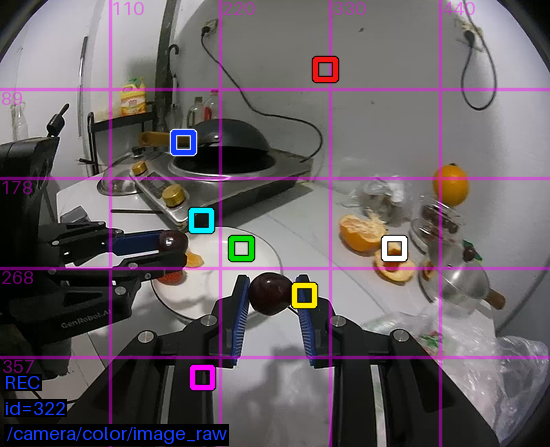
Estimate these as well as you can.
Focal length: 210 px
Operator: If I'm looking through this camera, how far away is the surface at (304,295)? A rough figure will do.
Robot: 4 in.
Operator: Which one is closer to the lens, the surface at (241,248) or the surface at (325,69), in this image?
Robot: The surface at (241,248).
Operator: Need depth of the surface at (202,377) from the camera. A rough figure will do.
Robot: 2 in.
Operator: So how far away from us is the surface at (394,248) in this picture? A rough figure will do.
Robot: 13 in.
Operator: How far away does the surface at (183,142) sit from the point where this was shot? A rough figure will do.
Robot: 15 in.
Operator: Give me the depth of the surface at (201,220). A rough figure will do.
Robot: 14 in.
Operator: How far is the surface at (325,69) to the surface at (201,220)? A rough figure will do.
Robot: 22 in.
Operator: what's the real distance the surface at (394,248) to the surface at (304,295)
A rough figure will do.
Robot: 13 in.
